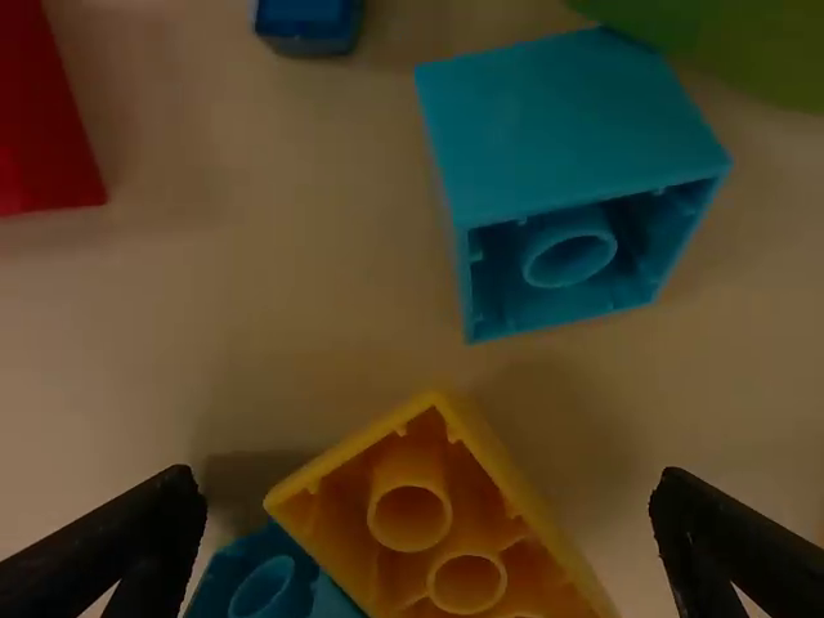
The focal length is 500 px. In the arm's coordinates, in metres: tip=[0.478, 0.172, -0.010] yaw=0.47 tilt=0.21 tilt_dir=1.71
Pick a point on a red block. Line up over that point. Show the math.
Red block: pixel (49, 173)
Where the gripper would land: (425, 496)
Offset right in the image ~ -0.055 m
Offset up in the image ~ 0.059 m
Image right, in the arm's axes = (cos(yaw), sin(yaw)) = (cos(0.47), sin(0.47)) = (0.892, 0.453)
Image up, in the arm's axes = (-sin(yaw), cos(yaw)) = (-0.453, 0.892)
Move = offset right * image right + offset up * image up = -0.055 * (0.892, 0.453) + 0.059 * (-0.453, 0.892) = (-0.076, 0.028) m
Goal = tip + move = (0.478, 0.172) + (-0.076, 0.028) = (0.402, 0.200) m
Distance to move = sqrt((-0.076)**2 + 0.028**2) = 0.081 m
Lined up already (within 0.02 m)? 0.081 >= 0.02, so no
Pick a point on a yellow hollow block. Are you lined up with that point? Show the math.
Yellow hollow block: pixel (419, 515)
Where the gripper would land: (425, 496)
Offset right in the image ~ -0.002 m
Offset up in the image ~ 0.004 m
Image right, in the arm's axes = (cos(yaw), sin(yaw)) = (cos(0.47), sin(0.47)) = (0.892, 0.453)
Image up, in the arm's axes = (-sin(yaw), cos(yaw)) = (-0.453, 0.892)
Move = offset right * image right + offset up * image up = -0.002 * (0.892, 0.453) + 0.004 * (-0.453, 0.892) = (-0.004, 0.003) m
Goal = tip + move = (0.478, 0.172) + (-0.004, 0.003) = (0.474, 0.175) m
Distance to move = sqrt((-0.004)**2 + 0.003**2) = 0.005 m
Lined up (within 0.02 m)? 0.005 < 0.02, so yes
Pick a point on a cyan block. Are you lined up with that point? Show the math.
Cyan block: pixel (582, 166)
Where the gripper would land: (425, 496)
Offset right in the image ~ 0.016 m
Offset up in the image ~ 0.059 m
Image right, in the arm's axes = (cos(yaw), sin(yaw)) = (cos(0.47), sin(0.47)) = (0.892, 0.453)
Image up, in the arm's axes = (-sin(yaw), cos(yaw)) = (-0.453, 0.892)
Move = offset right * image right + offset up * image up = 0.016 * (0.892, 0.453) + 0.059 * (-0.453, 0.892) = (-0.012, 0.060) m
Goal = tip + move = (0.478, 0.172) + (-0.012, 0.060) = (0.466, 0.232) m
Distance to move = sqrt((-0.012)**2 + 0.060**2) = 0.061 m
Lined up (within 0.02 m)? 0.061 >= 0.02, so no
